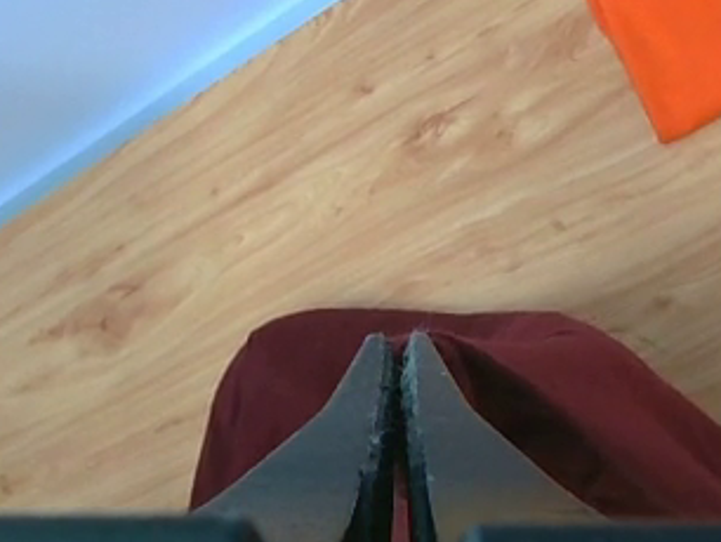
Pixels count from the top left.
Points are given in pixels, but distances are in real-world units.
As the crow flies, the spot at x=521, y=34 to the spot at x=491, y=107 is 0.056 m.
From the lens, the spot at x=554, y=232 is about 0.567 m away.
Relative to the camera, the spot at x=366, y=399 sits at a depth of 0.115 m.
